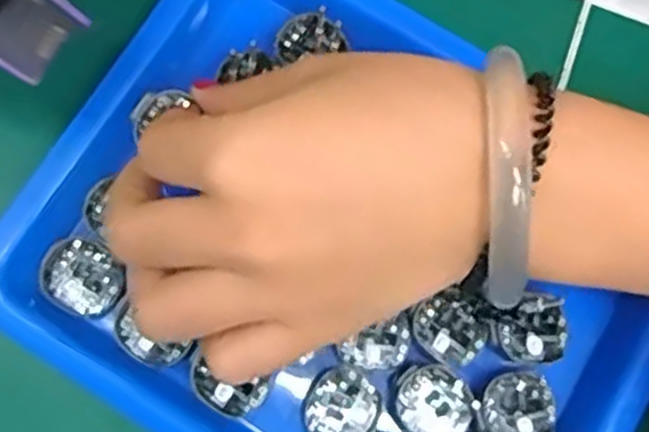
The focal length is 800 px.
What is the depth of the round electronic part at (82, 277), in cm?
28.2
